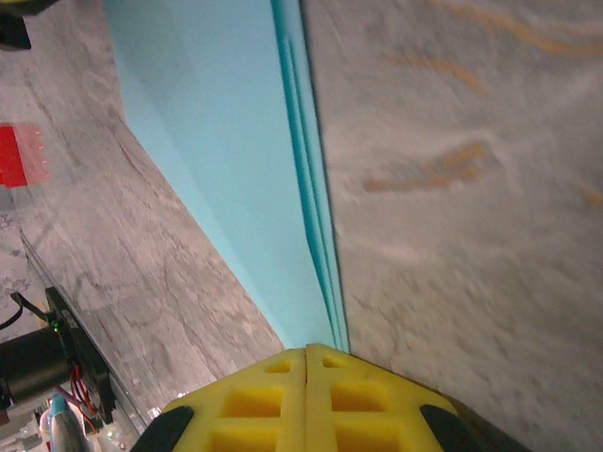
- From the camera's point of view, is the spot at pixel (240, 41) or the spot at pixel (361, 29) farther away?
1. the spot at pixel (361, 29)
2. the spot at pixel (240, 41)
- 2
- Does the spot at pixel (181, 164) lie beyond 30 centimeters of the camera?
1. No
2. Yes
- 1
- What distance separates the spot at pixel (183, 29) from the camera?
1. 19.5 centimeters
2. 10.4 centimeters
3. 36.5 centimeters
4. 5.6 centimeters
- 2
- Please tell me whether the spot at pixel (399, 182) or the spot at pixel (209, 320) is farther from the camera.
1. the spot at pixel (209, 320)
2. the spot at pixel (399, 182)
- 1
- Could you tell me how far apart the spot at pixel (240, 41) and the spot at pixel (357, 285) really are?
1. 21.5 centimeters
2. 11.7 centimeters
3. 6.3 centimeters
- 3
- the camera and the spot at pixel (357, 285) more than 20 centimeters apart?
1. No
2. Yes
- 1
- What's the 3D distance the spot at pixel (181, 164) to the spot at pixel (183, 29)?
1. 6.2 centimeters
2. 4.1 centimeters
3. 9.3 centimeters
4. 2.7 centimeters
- 2
